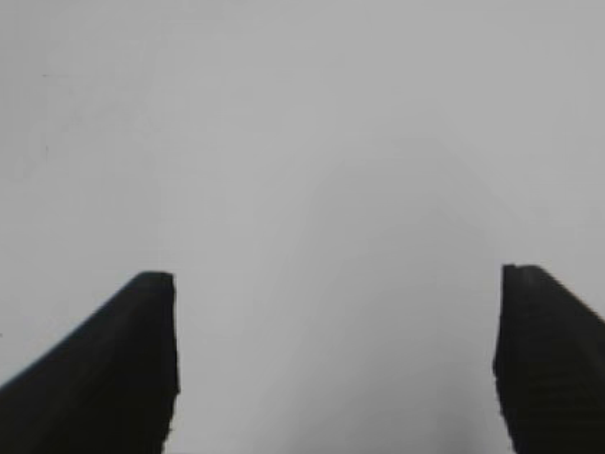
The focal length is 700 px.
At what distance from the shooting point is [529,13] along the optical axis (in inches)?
18.72

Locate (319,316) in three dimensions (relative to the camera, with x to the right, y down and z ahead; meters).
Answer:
(0.009, 0.046, 0.367)

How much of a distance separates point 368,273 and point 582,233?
0.12 m

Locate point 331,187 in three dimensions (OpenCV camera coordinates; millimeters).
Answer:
(17, -23, 408)

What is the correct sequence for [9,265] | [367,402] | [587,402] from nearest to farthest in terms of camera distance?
[587,402]
[367,402]
[9,265]

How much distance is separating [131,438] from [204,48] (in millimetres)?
395

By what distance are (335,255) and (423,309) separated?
0.06m

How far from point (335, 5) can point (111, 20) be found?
15.3 centimetres

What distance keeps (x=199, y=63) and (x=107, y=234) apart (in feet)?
0.44

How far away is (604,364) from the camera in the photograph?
8.6cm

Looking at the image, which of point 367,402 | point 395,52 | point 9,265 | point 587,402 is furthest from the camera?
point 395,52

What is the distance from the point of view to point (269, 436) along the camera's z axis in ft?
1.11

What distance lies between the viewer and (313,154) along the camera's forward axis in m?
0.42

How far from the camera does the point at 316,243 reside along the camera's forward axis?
389 millimetres

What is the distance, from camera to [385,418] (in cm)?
34.0

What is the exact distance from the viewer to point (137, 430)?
0.340 ft

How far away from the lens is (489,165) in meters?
0.41

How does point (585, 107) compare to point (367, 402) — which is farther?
point (585, 107)

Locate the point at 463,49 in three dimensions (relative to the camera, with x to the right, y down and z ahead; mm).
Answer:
(108, -119, 460)

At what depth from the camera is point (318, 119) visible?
43.3cm

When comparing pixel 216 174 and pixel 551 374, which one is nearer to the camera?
pixel 551 374

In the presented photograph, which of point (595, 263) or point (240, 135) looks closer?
point (595, 263)

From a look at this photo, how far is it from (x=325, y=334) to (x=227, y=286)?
0.190 ft
